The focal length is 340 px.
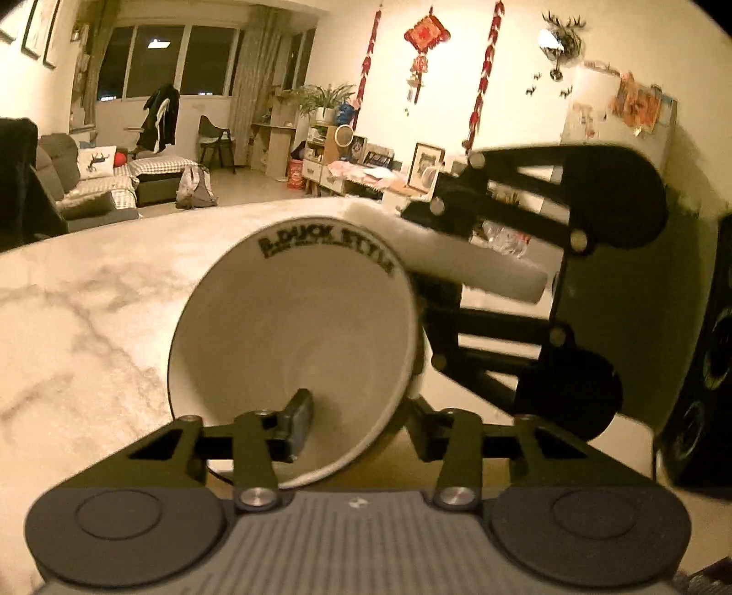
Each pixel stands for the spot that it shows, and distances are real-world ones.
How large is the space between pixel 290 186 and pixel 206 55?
3.12 m

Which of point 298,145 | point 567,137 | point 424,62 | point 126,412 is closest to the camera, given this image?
point 126,412

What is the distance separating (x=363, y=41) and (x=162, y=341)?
4877 mm

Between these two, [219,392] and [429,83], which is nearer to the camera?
[219,392]

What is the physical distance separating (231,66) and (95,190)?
14.345 feet

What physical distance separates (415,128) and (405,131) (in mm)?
147

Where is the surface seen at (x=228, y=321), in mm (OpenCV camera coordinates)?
(-61, 1, 156)

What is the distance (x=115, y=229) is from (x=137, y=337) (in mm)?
259

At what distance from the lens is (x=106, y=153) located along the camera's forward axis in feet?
8.13

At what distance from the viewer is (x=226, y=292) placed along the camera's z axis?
0.15 metres

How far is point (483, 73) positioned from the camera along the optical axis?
244.3 cm

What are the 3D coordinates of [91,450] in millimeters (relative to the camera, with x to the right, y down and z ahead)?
(-152, 75, 142)

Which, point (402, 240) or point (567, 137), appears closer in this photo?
point (402, 240)

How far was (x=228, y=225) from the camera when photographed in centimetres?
44.4

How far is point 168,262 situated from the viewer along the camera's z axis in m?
0.34

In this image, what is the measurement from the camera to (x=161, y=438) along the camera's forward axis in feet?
0.28

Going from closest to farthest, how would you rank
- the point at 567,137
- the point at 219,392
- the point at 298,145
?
the point at 219,392 → the point at 567,137 → the point at 298,145

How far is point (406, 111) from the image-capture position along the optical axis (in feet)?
10.68

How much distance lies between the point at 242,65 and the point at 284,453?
666.4cm

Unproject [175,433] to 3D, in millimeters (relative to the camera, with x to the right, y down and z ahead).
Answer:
(-54, 34, 88)

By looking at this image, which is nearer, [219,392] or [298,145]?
[219,392]

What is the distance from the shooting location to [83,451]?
0.457 ft

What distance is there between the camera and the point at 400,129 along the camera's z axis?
338.8 cm
